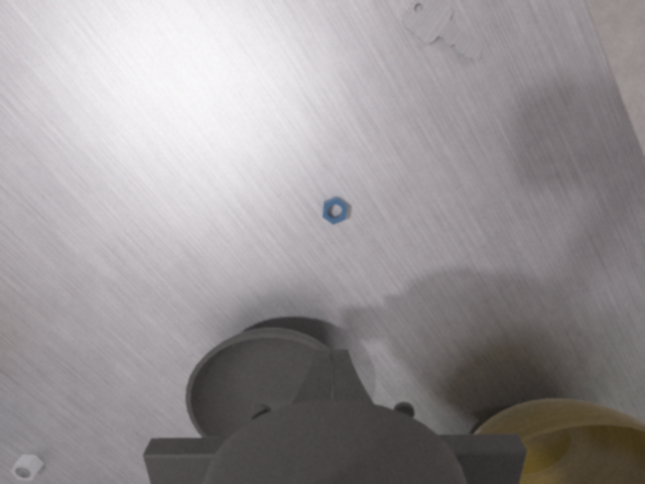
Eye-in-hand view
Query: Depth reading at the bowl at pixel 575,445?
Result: 27.0 cm
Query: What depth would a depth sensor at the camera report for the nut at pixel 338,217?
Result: 20.8 cm
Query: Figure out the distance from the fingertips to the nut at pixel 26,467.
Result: 27.7 cm
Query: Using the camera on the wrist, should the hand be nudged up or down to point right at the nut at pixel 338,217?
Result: Up
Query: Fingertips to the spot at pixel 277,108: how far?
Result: 12.3 cm
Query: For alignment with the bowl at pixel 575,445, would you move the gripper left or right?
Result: Right
